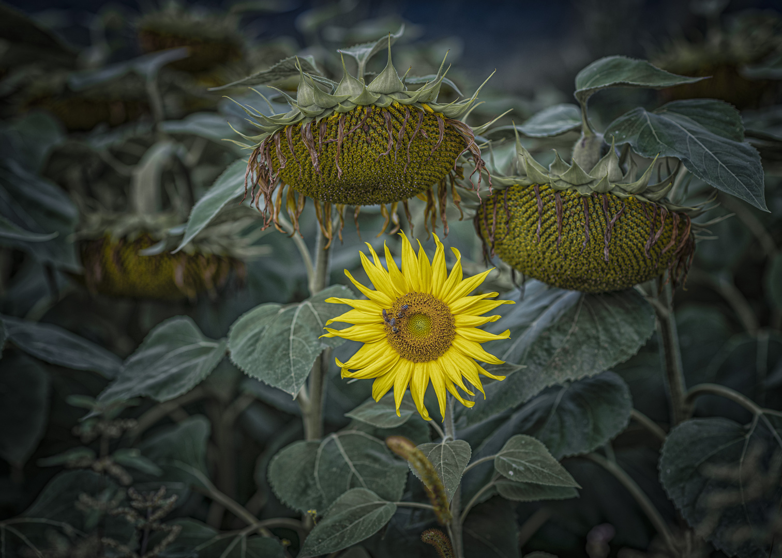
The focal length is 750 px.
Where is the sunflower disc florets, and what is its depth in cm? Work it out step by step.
Location: (359, 147)
Opposite edges: (249, 163), (471, 130)
Apparent span = sqrt((471 - 249)**2 + (163 - 130)**2) = 224 px
Physical span ~ 18.0 cm
Depth = focal length * physical span / apparent span = 750 * 18.0 / 224 = 60.3 cm
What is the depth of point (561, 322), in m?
0.721
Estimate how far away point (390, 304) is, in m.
0.611
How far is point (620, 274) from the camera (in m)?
0.635
